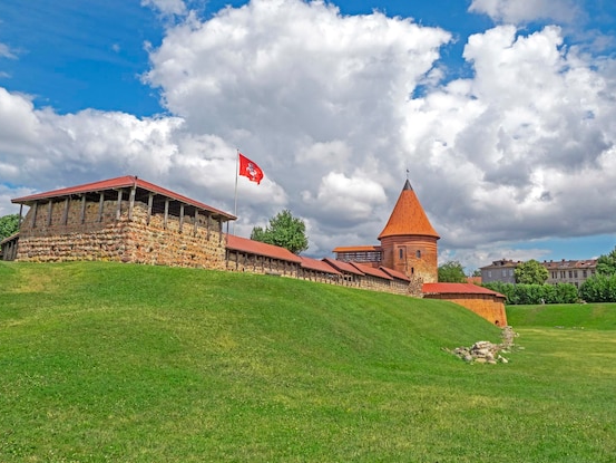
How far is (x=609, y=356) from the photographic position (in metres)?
30.7

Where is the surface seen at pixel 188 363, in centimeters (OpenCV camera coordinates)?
(-378, 418, 1513)

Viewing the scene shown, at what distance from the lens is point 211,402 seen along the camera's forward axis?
39.8ft

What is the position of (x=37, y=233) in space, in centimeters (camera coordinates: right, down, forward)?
(-1897, 17, 3353)

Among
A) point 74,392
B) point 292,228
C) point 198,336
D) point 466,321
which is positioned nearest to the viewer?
point 74,392

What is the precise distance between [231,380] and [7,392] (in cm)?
570

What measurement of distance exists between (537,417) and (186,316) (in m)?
13.6

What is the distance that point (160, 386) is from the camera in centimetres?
1273

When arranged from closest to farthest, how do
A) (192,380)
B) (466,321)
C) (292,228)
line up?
(192,380) → (466,321) → (292,228)

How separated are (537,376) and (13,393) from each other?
63.5ft

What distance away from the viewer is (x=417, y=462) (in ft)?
28.5

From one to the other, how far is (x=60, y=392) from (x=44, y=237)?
25371 millimetres

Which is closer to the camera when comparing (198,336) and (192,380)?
(192,380)

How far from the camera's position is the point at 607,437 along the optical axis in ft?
33.7

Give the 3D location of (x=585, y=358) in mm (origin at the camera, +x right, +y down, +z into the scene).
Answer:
(16948, 7767, 28778)

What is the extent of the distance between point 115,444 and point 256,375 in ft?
20.7

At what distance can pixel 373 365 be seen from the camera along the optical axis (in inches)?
770

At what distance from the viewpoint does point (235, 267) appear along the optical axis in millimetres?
40082

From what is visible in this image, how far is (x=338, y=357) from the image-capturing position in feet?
63.4

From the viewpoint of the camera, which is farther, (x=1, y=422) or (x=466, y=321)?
(x=466, y=321)

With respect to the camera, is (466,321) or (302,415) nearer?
(302,415)

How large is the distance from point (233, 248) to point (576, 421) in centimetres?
3062

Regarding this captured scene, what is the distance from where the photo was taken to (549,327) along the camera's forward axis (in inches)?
2711
